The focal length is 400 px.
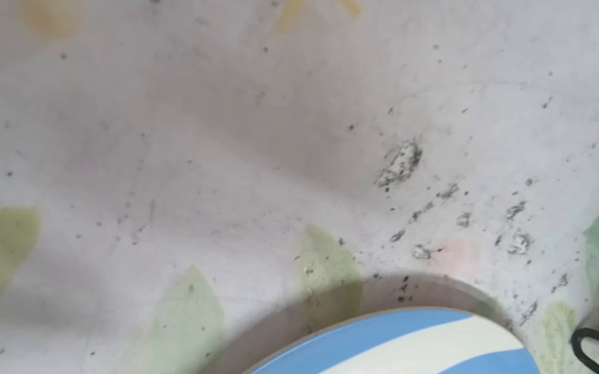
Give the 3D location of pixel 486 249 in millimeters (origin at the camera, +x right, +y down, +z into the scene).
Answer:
(75, 24, 154)

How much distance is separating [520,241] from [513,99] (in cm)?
5.5

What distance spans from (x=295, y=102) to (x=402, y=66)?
3.5 cm

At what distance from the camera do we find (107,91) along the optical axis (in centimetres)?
10.2

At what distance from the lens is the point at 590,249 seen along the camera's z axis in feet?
0.571

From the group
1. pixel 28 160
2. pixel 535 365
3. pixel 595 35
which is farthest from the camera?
pixel 535 365

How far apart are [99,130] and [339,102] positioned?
0.215 ft

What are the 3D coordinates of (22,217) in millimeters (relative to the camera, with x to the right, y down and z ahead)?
(-70, 8, 102)

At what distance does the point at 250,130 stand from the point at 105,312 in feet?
0.213

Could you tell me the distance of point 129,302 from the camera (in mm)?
116

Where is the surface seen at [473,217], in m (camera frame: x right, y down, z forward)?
(0.066, 0.011, 0.148)

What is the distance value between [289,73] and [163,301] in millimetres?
73

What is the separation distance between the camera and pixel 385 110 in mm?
126

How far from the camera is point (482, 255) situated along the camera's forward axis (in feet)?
0.506

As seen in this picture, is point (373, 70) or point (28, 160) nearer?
point (28, 160)

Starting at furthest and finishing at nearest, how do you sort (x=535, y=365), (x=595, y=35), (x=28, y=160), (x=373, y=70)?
1. (x=535, y=365)
2. (x=595, y=35)
3. (x=373, y=70)
4. (x=28, y=160)

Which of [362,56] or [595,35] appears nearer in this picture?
[362,56]

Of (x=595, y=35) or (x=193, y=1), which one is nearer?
(x=193, y=1)

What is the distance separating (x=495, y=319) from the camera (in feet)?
0.548

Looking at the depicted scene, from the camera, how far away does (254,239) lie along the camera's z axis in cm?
12.3

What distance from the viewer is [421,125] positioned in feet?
0.430

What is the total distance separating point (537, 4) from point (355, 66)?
67 millimetres

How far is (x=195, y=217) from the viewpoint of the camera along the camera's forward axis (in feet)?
0.379
